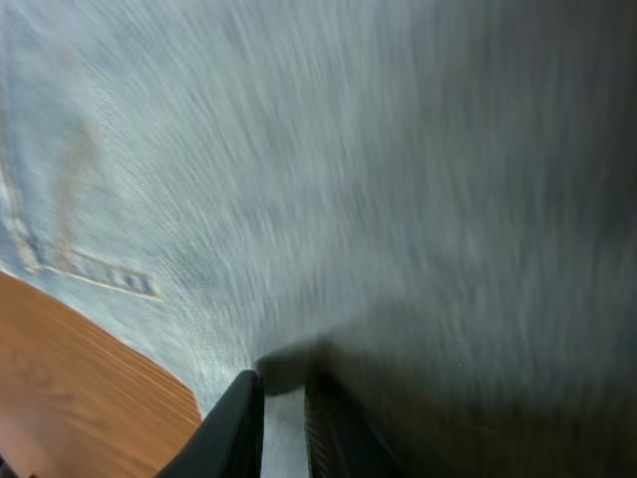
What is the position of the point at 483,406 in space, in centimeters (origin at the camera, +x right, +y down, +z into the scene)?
(3.5, 3.6, 9.4)

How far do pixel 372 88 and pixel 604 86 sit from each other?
3.8cm

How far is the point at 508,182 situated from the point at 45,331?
0.292 meters

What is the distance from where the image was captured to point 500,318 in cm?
8.8

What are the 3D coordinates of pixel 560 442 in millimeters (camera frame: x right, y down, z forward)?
(47, 39, 87)

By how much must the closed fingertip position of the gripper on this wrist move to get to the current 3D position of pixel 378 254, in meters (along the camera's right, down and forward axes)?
(0.021, -0.031, 0.003)

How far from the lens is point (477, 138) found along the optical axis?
79mm

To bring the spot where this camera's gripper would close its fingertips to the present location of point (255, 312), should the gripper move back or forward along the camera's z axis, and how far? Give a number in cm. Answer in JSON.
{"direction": "forward", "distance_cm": 3.1}

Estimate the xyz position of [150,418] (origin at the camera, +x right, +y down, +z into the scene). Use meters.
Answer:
(-0.086, 0.092, 0.212)

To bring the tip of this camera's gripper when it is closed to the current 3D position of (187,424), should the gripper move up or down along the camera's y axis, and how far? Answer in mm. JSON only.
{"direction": "down", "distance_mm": 49}

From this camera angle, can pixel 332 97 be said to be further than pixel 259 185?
No

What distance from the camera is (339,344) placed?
11.1cm

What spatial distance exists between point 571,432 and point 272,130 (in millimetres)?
88

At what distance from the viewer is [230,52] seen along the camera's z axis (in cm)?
10.2

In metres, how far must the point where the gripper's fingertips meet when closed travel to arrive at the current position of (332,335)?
0.022

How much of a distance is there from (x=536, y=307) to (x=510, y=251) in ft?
0.038

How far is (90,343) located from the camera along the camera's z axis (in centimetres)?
22.8

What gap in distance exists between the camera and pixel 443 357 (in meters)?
0.097

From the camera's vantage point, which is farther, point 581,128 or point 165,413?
point 165,413

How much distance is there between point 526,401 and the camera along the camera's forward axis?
8.9cm

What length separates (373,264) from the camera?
0.099 meters

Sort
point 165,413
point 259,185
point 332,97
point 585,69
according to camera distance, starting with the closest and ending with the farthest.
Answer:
point 585,69 < point 332,97 < point 259,185 < point 165,413

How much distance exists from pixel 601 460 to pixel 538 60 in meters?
0.072

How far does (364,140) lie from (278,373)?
0.243ft

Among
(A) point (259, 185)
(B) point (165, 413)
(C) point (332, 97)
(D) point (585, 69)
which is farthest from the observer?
(B) point (165, 413)

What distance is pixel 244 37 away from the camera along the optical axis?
0.098 metres
